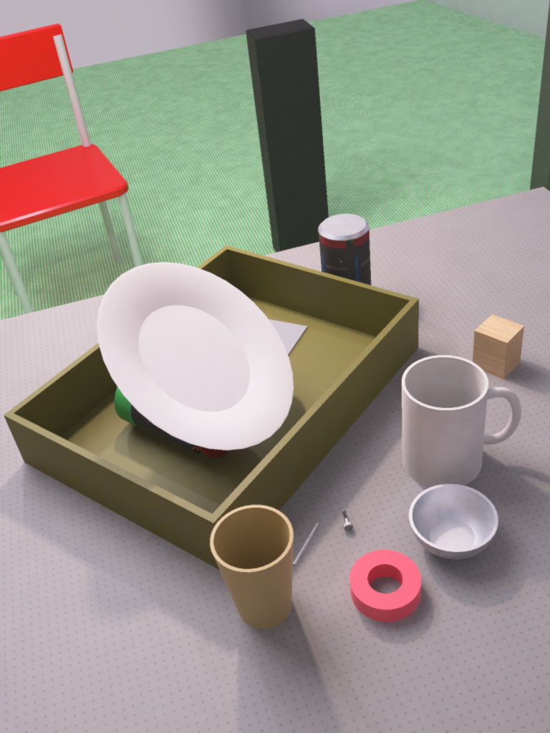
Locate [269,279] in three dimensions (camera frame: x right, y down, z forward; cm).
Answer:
(-0.7, -12.0, 107.5)

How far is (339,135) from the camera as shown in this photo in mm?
3635

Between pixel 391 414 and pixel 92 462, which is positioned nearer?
pixel 92 462

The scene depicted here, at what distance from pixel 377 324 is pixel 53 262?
2250mm

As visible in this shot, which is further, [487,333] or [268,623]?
[487,333]

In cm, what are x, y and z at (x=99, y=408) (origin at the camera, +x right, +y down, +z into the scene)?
(-21.6, 5.2, 96.4)

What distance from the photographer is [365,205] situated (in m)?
3.079

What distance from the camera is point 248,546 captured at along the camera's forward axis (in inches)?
28.00

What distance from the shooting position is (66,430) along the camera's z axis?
3.079 feet

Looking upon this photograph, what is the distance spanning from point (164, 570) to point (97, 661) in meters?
0.106

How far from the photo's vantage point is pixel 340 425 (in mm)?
871

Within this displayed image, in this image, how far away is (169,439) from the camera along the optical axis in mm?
873

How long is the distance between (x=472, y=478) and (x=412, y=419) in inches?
4.03

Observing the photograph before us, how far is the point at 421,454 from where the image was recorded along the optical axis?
0.789 m

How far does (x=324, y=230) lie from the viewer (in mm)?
1007

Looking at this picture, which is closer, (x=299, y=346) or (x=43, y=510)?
(x=43, y=510)

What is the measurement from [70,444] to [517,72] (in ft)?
12.648

